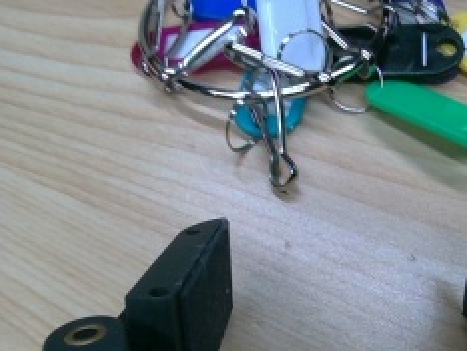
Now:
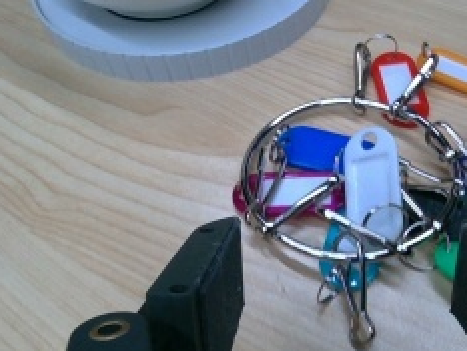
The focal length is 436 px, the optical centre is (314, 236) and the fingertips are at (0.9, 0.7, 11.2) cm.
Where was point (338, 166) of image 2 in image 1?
[248, 1]
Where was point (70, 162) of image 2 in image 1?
out of view
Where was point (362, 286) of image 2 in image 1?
[281, 128]
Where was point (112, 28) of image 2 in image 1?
out of view
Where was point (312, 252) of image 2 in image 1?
[220, 94]
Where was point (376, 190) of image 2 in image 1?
[292, 21]
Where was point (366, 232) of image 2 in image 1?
[281, 65]
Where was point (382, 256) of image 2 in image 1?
[302, 92]
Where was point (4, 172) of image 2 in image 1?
out of view
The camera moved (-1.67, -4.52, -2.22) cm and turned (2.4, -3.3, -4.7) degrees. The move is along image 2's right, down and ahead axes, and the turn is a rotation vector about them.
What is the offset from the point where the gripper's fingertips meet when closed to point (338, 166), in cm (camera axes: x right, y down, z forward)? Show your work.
Match in image 1: (248, 1)
Lens distortion: small
Without the rotation = (248, 1) rotated by (-2.4, 3.3, 4.7) degrees = (293, 22)
Shift in y = 22 - 166 = -144 px
Pixels from centre = 22 - 236 = -214 px
Depth = (focal length * move down - pixels from centre * move ahead) / shift = (436 * (-4.52) - (-214) * (-2.22)) / (-144) = (-1970.72 - 475.08) / (-144) = -2445.8 / (-144) = 17.0 cm
Right of the camera = (x - centre x) * depth / focal length = (338 - 314) * 17.0 / 436 = 0.9 cm
Down from the camera = (y - centre y) * depth / focal length = (166 - 236) * 17.0 / 436 = -2.7 cm
From the fingertips = (right, down, depth) - fingertips = (0.9, -2.7, 17.0) - (0.9, 0.7, 11.2) = (0.0, -3.4, 5.8) cm
Would the fingertips close on that exact spot? no
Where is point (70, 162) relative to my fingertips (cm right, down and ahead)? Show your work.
Match in image 1: out of view, so can't triangulate
Depth by eye ~ 19.2 cm
Right of the camera = (x - centre x) * depth / focal length = (70 - 314) * 19.2 / 436 = -10.7 cm
Down from the camera = (y - centre y) * depth / focal length = (162 - 236) * 19.2 / 436 = -3.3 cm
From the fingertips = (right, down, depth) - fingertips = (-10.7, -3.3, 19.2) - (0.9, 0.7, 11.2) = (-11.6, -4.0, 8.0) cm
Would the fingertips close on that exact spot? no
